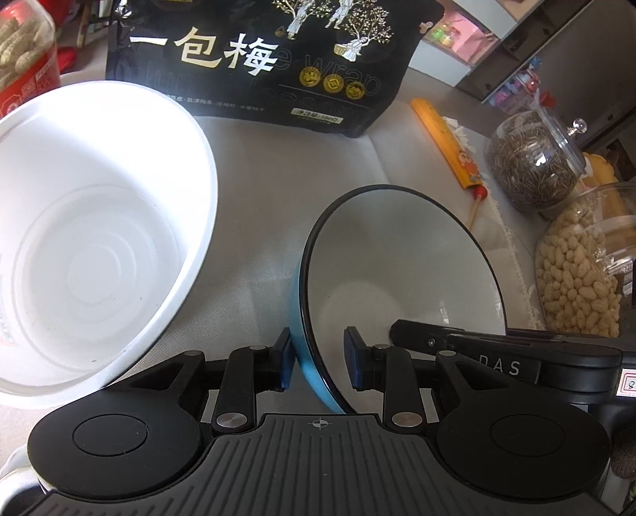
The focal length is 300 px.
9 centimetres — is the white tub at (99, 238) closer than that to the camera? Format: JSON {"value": false}
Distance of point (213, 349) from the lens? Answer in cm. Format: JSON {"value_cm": 15.9}
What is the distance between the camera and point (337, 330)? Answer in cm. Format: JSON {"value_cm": 17.8}
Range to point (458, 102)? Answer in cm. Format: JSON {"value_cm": 166.4}
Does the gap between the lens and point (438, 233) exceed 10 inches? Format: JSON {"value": false}
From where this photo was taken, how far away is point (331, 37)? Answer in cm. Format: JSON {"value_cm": 17.9}
